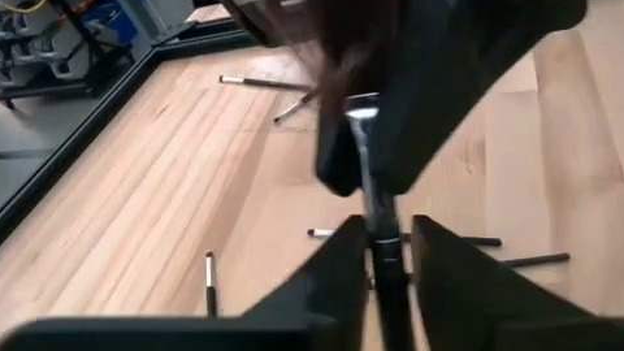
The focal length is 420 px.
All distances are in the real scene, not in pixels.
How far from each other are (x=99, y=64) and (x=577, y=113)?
3013 millimetres

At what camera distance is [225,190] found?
1.325 ft

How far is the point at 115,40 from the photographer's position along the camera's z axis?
2.901m

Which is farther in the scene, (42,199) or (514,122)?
(42,199)

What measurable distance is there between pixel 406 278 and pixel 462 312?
2.8 centimetres

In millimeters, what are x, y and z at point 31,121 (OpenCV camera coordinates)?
(-1791, -350, 2861)

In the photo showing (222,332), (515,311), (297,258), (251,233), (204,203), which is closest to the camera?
(222,332)

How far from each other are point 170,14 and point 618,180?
3.228 metres

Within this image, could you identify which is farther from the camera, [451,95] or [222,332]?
[451,95]

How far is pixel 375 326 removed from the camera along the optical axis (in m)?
0.262

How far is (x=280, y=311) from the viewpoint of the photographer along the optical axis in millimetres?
62

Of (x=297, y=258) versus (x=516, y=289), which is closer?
(x=516, y=289)

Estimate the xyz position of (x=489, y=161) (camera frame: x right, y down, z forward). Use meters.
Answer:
(0.139, -0.011, 0.317)

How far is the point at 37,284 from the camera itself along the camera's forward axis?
1.324 feet

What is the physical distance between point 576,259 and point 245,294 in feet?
0.733

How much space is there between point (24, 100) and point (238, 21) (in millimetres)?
3624

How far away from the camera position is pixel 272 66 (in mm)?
539

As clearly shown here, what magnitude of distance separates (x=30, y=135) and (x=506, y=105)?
9.897 feet

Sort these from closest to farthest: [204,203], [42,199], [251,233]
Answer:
[251,233]
[204,203]
[42,199]

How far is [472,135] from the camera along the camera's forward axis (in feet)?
1.121

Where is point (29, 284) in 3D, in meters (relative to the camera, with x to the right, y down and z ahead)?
(-0.254, 0.098, 0.407)

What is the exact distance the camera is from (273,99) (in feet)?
1.595

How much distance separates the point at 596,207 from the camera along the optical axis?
260mm
